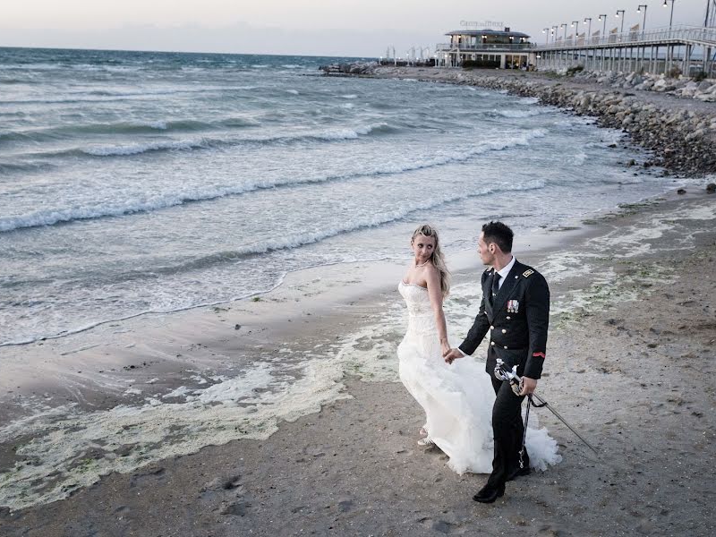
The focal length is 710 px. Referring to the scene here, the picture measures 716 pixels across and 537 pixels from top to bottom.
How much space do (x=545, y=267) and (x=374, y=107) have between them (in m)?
38.1

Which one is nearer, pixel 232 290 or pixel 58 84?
pixel 232 290

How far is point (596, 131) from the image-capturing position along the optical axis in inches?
1462

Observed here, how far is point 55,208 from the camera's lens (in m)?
16.4

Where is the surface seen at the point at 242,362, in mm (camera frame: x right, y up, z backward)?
(-1351, -1102, -8285)

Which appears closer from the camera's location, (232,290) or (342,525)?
(342,525)

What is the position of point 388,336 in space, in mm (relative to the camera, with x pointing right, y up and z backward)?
(390, -863, -8907)

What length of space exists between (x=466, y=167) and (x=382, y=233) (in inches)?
420

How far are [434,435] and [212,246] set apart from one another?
352 inches

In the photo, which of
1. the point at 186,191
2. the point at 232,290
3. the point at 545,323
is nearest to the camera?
the point at 545,323

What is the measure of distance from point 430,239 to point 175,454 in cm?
289

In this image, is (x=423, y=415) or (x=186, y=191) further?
(x=186, y=191)

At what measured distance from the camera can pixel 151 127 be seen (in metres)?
32.1

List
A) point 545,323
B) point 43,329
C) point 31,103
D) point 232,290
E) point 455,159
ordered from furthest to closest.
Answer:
point 31,103
point 455,159
point 232,290
point 43,329
point 545,323

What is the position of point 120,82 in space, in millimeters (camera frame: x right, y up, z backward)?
(-19788, 15474, -59401)

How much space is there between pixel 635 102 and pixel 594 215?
28.8 m

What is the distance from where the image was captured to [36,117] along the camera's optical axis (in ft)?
108

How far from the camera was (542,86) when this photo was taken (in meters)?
67.0

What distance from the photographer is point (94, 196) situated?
18.1m

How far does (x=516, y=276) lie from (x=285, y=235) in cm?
1025

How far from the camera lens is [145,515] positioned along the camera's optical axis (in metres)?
5.26

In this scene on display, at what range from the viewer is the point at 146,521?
5.18m

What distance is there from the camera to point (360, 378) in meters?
7.66
